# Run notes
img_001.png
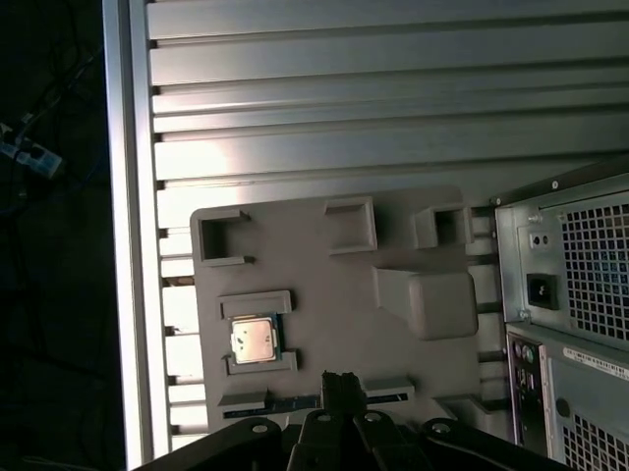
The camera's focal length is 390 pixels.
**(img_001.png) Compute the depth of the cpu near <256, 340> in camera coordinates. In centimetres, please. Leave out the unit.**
29.5

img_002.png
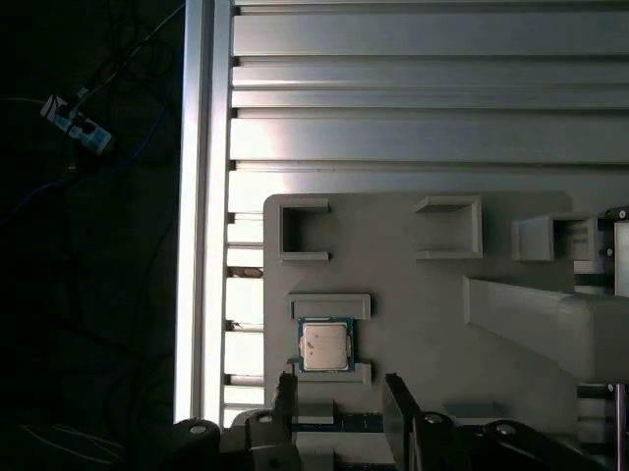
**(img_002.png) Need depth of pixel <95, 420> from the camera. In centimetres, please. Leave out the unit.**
113.3

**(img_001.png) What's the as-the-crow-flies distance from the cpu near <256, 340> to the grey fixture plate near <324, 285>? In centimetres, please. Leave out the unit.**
6.8

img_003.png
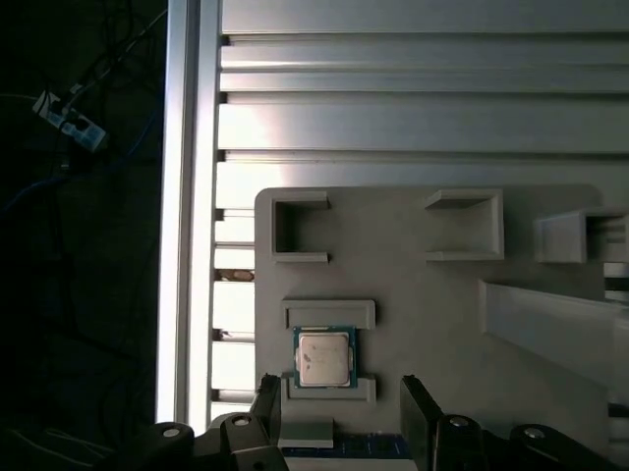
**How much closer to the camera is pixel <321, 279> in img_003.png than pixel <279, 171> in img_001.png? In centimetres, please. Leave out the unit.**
7.3

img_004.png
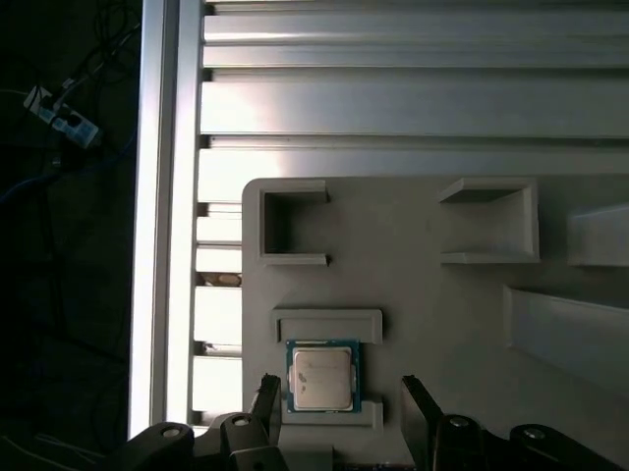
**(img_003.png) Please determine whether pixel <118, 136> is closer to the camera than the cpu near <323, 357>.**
No

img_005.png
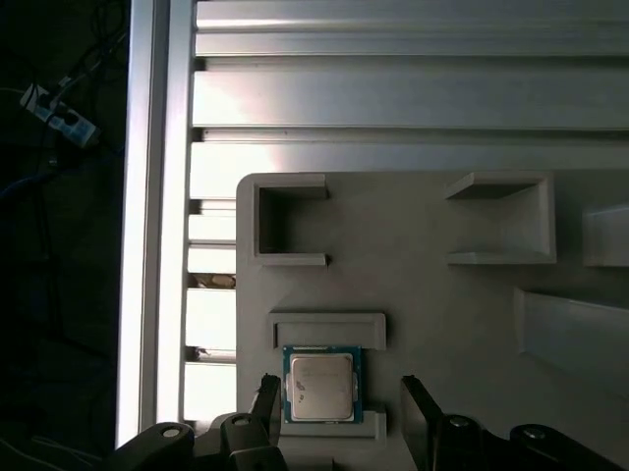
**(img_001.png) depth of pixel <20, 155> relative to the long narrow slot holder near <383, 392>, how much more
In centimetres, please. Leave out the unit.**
82.7

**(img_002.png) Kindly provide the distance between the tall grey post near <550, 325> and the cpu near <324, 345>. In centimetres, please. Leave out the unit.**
14.5

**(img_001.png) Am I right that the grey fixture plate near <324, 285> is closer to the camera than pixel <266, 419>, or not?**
No

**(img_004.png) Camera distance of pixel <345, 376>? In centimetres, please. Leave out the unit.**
19.7

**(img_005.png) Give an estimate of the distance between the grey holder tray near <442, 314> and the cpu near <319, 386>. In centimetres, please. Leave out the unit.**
7.1

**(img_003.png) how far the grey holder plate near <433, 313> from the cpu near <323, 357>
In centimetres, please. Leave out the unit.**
7.4

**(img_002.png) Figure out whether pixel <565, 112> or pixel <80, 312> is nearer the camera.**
pixel <565, 112>

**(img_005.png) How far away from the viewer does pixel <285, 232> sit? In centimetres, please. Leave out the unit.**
20.1

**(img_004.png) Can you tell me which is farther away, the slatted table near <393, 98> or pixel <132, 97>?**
pixel <132, 97>

